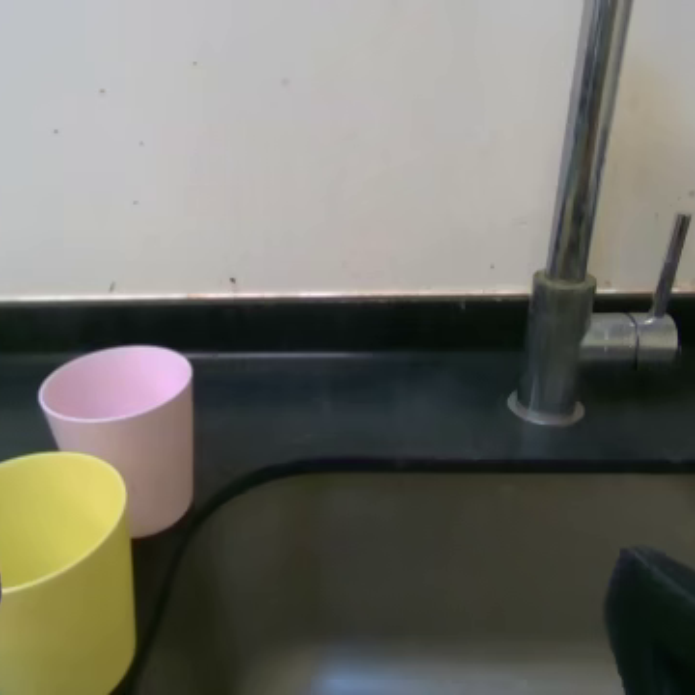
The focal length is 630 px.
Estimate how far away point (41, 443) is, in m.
0.413
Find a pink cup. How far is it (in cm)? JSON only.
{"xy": [114, 394], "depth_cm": 34.7}
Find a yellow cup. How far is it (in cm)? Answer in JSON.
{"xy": [47, 499], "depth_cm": 26.4}
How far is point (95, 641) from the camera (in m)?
0.229
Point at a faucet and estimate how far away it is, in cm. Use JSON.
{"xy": [574, 334], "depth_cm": 38.4}
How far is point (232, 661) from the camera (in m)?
0.310
